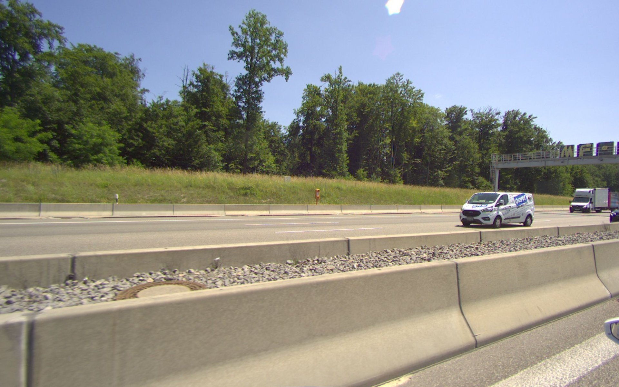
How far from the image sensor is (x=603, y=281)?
512cm

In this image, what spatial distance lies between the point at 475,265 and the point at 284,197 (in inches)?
1092

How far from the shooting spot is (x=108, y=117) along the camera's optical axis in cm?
3976

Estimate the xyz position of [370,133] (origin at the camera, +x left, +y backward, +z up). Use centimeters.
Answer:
(-1413, -7633, 1426)

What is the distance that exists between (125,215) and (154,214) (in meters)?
1.66

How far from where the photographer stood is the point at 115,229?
12294 millimetres

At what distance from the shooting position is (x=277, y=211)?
25365mm

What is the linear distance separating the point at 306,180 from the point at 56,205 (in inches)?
905

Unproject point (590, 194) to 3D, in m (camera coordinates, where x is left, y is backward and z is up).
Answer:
(-38.56, -43.91, 0.14)

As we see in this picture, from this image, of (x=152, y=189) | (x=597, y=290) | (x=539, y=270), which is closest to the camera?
(x=539, y=270)

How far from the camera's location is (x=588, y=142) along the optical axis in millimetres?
39403

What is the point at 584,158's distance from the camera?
3902 centimetres

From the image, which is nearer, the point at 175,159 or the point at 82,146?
the point at 82,146

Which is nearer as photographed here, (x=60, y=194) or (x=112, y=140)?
(x=60, y=194)

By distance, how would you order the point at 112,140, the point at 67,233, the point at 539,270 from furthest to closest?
1. the point at 112,140
2. the point at 67,233
3. the point at 539,270

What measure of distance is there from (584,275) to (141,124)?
4430cm

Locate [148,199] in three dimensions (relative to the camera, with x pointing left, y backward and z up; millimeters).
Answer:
(12537, -24371, -239)

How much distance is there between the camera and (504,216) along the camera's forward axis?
702 inches

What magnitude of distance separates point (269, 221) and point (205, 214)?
6.69 metres

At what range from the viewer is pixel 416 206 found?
34010mm

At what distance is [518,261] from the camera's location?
161 inches

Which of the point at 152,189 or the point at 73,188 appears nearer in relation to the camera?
the point at 73,188

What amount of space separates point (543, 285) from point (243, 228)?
10.8 m
